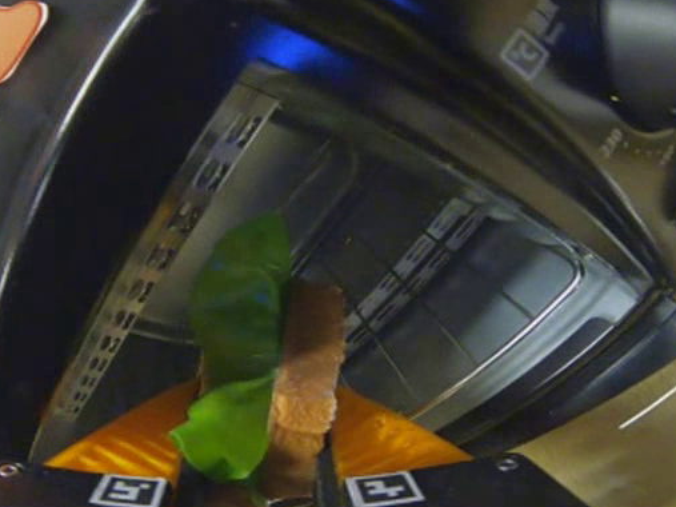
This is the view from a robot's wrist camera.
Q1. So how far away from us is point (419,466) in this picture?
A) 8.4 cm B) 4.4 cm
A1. A

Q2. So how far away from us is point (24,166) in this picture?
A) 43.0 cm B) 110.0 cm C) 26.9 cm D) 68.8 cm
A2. A

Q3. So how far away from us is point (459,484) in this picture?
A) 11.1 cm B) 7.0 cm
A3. B

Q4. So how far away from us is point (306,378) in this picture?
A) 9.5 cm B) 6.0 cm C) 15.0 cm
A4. A

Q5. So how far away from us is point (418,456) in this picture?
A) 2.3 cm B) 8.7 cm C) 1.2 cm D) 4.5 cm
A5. B

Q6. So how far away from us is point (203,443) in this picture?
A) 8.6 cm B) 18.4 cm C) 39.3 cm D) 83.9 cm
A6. A

